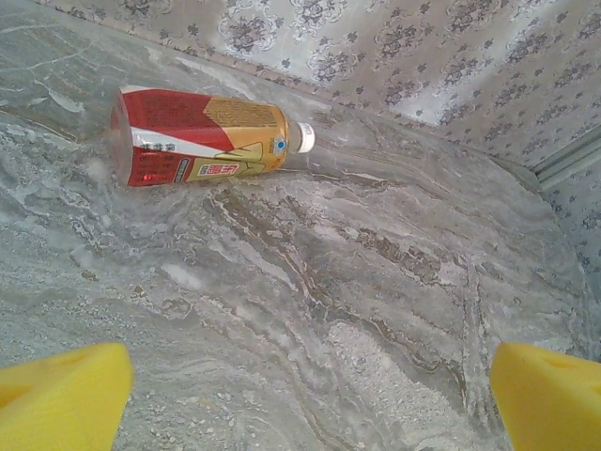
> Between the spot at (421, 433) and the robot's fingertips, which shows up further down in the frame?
The spot at (421, 433)
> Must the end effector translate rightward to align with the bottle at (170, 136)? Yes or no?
No
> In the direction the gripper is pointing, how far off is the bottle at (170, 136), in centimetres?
19.9 centimetres
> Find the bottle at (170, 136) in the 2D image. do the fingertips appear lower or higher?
Lower
